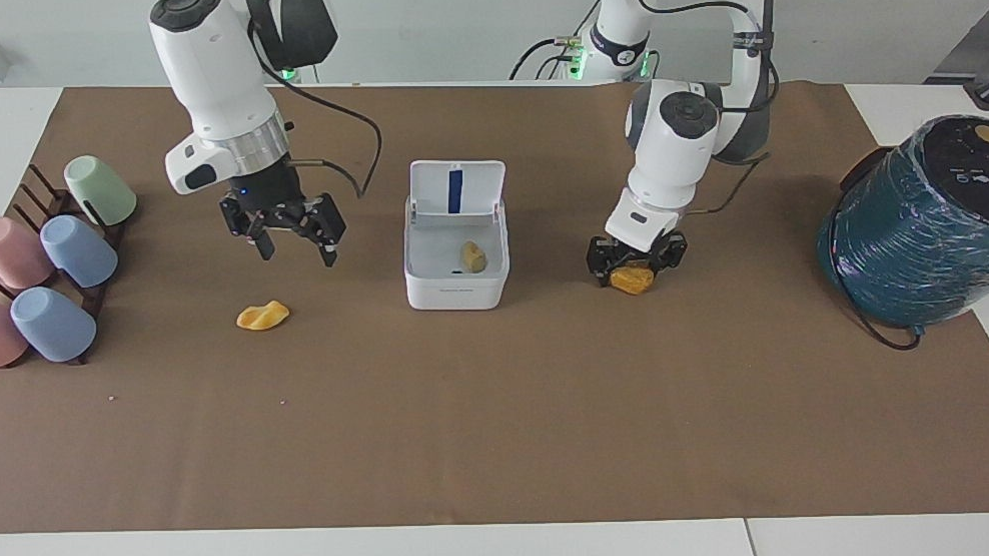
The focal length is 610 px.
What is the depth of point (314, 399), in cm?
87.2
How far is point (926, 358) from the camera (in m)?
0.930
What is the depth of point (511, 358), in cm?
91.1
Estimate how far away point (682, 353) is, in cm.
92.0
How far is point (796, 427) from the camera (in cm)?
86.2
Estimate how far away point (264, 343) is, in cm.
91.9
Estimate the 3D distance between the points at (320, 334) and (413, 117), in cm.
47.2
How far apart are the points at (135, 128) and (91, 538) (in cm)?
70.2
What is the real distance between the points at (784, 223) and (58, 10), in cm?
194.7
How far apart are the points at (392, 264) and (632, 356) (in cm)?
39.4
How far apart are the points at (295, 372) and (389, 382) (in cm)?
13.8
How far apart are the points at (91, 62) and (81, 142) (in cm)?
97.2
